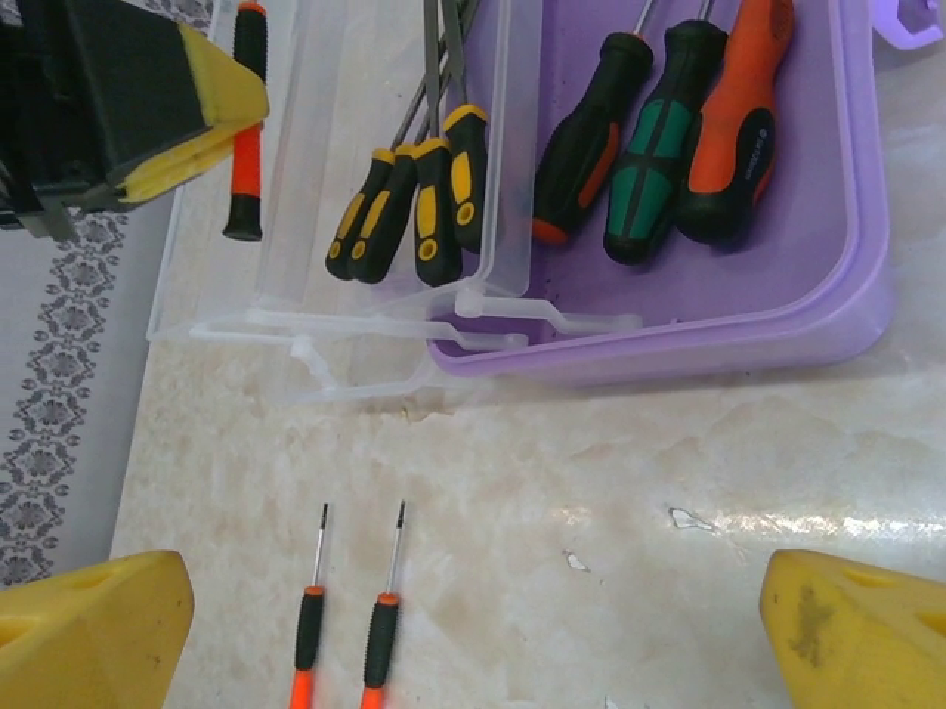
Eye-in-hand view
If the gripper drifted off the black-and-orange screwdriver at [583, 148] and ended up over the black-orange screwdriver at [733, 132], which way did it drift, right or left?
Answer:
right
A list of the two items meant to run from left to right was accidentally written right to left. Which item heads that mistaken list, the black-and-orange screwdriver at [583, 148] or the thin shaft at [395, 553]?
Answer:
the black-and-orange screwdriver
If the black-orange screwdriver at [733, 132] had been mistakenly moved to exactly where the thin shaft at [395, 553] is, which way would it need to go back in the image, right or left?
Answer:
right
